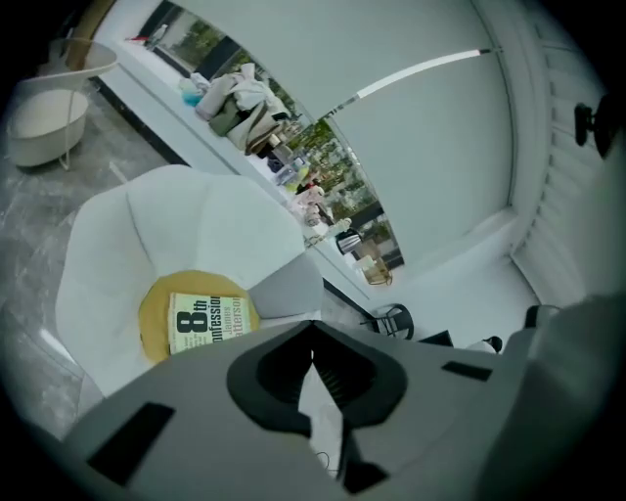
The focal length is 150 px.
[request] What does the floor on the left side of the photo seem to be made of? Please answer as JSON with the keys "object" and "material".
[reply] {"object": "floor", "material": "grey stone or tile"}
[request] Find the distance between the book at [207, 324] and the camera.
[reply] 32.1 centimetres
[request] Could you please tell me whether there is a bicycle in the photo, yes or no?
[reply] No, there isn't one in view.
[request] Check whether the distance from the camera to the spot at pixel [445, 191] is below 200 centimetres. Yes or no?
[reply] yes
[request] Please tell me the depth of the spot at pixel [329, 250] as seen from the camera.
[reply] 110.1 centimetres
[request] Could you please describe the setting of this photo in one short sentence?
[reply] It is an indoor room with pale walls, a grey floor and a long window ledge piled with assorted items.
